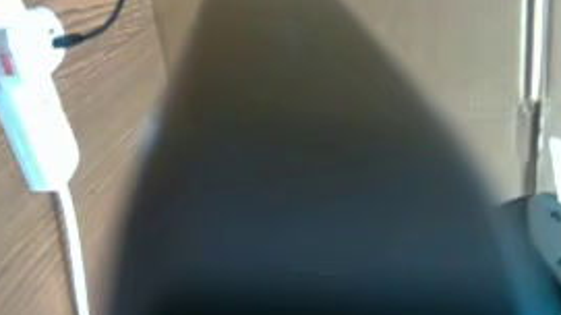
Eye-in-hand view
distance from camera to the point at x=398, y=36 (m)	0.813
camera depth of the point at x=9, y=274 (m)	0.534
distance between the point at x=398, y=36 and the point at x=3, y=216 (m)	0.493
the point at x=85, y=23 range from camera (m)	0.689
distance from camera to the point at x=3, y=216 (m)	0.532
